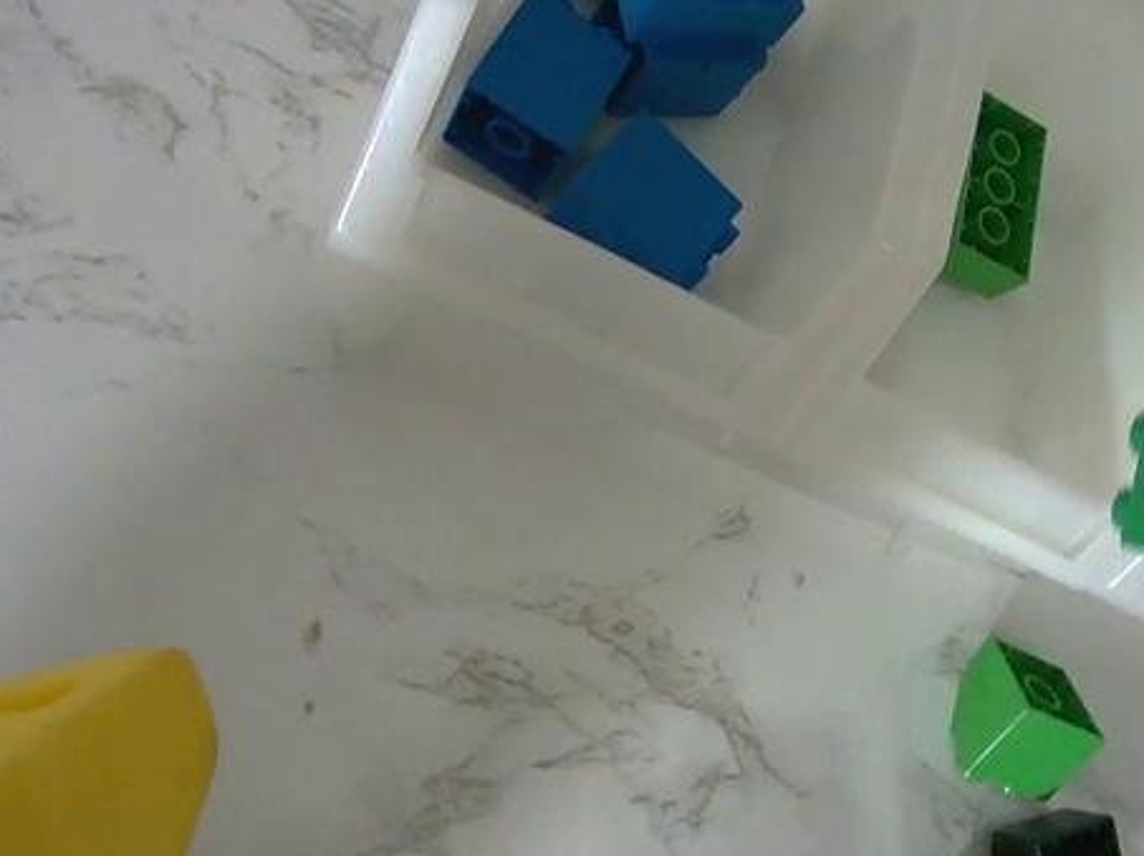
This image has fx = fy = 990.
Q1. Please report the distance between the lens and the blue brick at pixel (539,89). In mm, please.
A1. 256

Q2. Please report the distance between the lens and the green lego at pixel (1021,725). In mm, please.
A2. 282

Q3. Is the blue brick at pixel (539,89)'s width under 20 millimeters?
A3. nope

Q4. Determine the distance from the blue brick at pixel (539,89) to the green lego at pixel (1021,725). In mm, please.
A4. 221

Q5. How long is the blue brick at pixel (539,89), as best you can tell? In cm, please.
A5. 4.9

